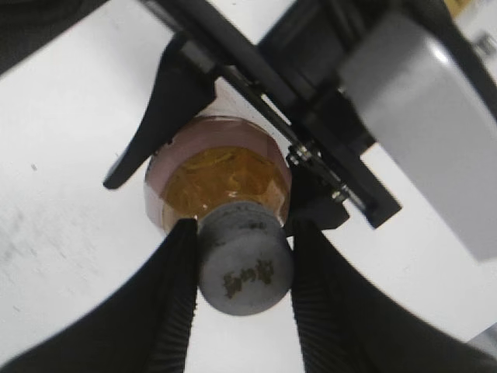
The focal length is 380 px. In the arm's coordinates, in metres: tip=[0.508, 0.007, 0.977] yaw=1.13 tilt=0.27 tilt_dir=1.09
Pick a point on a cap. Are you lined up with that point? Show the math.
Cap: at (245, 268)
Going straight down, the gripper lands at: (246, 252)
Error right in the picture ≈ -0.005 m
Error up in the picture ≈ 0.005 m, after correcting for the viewing angle (in raw pixels, the point is below the landing spot)
Picture right, in the arm's axes = (cos(yaw), sin(yaw)) = (cos(1.13), sin(1.13)) = (0.427, 0.904)
Picture up, in the arm's axes = (-sin(yaw), cos(yaw)) = (-0.904, 0.427)
Move = error right × picture right + error up × picture up = -0.005 × (0.427, 0.904) + 0.005 × (-0.904, 0.427) = (-0.007, -0.002) m
Goal = tip + move = (0.508, 0.007) + (-0.007, -0.002) = (0.501, 0.005) m
Distance to move = √((-0.007)² + (-0.002)²) = 0.007 m
Lined up (within 0.02 m)? 0.007 < 0.02, so yes
